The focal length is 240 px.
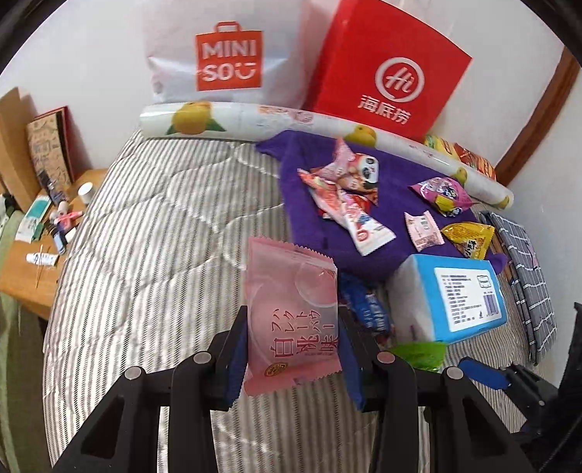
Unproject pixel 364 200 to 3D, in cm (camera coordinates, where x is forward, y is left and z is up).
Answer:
(28.2, -9.1, 4.5)

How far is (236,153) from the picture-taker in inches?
12.41

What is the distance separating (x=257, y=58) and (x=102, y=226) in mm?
277

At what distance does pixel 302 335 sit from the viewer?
0.333ft

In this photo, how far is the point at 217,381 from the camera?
0.07m

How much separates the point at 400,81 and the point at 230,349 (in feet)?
1.35

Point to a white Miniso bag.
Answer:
[224, 49]

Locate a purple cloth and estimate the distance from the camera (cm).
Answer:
[390, 200], 32.9 cm

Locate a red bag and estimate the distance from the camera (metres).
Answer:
(386, 68), 0.278 metres

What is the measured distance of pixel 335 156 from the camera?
288 millimetres

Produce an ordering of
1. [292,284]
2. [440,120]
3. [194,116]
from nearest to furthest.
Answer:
1. [292,284]
2. [194,116]
3. [440,120]

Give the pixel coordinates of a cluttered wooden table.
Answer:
(30, 270)

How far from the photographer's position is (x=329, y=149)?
0.33 metres

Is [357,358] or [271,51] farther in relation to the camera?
[271,51]

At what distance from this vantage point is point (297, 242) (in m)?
0.20

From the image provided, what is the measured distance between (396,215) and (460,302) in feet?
0.54

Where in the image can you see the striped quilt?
[162,223]

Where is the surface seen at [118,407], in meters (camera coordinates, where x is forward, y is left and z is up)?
(0.045, 0.055, -0.053)

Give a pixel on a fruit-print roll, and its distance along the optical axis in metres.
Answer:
(259, 119), 0.295 metres

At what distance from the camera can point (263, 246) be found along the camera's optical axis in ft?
0.37

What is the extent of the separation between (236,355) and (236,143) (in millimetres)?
314

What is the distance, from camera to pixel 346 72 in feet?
0.96

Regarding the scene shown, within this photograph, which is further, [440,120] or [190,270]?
[440,120]
